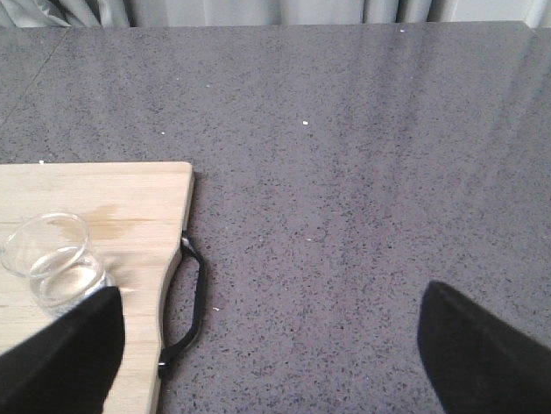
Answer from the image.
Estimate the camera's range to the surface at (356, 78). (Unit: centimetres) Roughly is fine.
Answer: Approximately 53 cm
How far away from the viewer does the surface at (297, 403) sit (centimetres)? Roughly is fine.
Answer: Approximately 27 cm
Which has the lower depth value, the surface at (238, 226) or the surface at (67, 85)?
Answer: The surface at (238, 226)
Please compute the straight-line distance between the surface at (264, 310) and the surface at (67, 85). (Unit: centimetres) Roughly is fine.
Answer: Approximately 39 cm
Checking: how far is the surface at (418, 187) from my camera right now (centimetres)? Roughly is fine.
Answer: Approximately 40 cm
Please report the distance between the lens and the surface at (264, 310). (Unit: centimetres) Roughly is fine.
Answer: Approximately 31 cm
